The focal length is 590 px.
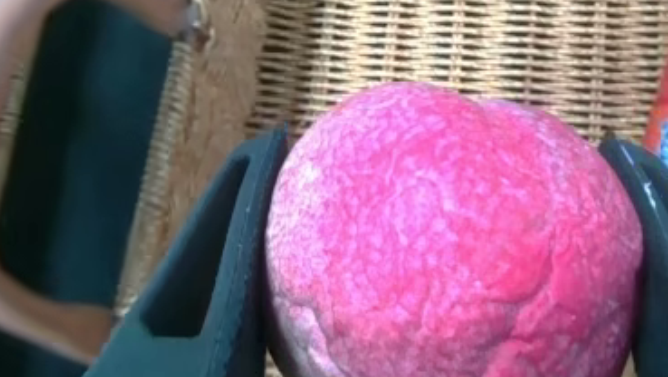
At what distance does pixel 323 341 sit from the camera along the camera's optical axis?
0.295 ft

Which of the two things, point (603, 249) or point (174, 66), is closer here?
point (603, 249)

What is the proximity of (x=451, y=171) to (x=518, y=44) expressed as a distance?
0.611 feet

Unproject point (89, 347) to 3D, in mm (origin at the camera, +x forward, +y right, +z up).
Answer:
(176, -69, -45)

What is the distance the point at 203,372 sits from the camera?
82 millimetres

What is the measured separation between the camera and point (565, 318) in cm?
8.6

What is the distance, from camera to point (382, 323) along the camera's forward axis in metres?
0.085

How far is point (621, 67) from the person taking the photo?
0.793 ft

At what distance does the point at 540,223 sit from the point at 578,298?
0.043 ft

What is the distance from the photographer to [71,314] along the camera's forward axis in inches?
6.71

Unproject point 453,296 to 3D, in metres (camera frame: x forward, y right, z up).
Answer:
(0.083, 0.017, -0.015)

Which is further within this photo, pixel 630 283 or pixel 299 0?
pixel 299 0

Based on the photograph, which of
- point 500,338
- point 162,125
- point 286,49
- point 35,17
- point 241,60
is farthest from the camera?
point 286,49

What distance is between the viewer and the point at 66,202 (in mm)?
274

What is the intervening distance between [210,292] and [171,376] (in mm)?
18

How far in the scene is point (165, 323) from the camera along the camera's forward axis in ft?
0.301

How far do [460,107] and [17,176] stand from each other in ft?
0.799

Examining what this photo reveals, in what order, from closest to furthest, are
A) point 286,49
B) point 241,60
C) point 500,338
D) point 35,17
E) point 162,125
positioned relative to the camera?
point 500,338 < point 35,17 < point 162,125 < point 241,60 < point 286,49

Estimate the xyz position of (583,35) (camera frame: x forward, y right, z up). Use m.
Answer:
(0.248, 0.110, 0.068)

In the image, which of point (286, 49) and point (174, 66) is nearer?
point (174, 66)

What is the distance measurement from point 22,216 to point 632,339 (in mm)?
258

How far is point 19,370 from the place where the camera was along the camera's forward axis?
10.20 inches

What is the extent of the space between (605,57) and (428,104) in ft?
0.600
